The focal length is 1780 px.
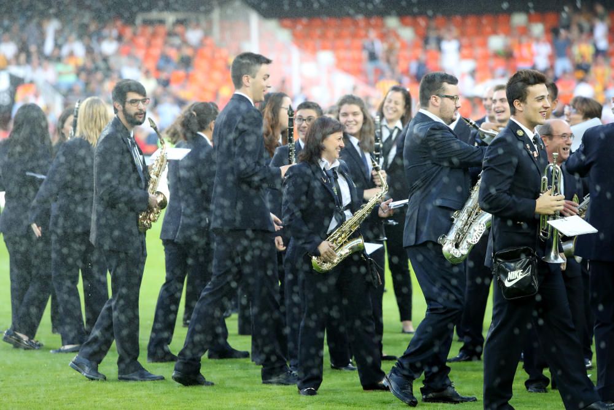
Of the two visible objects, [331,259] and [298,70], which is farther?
[298,70]

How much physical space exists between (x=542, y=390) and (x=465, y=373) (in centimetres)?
163

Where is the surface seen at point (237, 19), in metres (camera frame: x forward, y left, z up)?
(52.06, 2.02, 5.42)

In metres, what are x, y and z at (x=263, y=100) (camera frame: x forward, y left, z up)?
(14.95, 0.37, 0.88)

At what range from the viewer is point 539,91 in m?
10.3

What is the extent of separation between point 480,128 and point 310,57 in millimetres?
38063

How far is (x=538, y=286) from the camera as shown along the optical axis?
32.4ft

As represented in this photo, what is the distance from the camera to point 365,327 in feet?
41.3

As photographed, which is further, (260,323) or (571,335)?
(260,323)

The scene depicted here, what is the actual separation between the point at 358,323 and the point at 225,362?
3.35 metres

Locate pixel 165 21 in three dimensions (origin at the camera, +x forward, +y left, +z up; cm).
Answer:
(5412, 431, 558)

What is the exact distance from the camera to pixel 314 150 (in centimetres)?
1277

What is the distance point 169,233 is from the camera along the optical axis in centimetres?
1600

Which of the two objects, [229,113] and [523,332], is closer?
[523,332]

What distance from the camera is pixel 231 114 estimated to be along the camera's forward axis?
42.6 ft

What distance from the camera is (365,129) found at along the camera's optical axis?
642 inches

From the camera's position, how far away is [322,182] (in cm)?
1266

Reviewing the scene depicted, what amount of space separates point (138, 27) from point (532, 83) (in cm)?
4449

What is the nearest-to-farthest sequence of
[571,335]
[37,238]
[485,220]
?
[571,335]
[485,220]
[37,238]

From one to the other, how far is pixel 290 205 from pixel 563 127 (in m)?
2.03

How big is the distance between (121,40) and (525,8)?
39.7 ft

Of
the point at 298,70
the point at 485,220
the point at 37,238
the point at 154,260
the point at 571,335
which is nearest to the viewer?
the point at 571,335

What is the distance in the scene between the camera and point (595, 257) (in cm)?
1132
